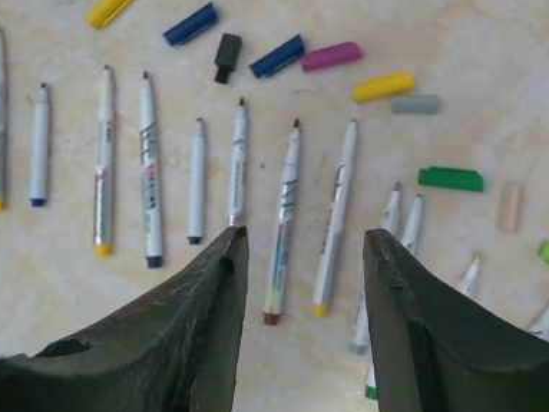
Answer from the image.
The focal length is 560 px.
How far off is the magenta cap at column 346, row 52 from the hand's fingertips (cm)?
Answer:
25.5 centimetres.
How far must the jaws travel forward to reach the level of the green cap at column 439, row 177 (cm)?
Answer:
14.7 centimetres.
What lateral offset do the fingertips have to make up to be aligned with the green cap at column 439, row 177 (cm)?
Answer:
8.1 centimetres right.
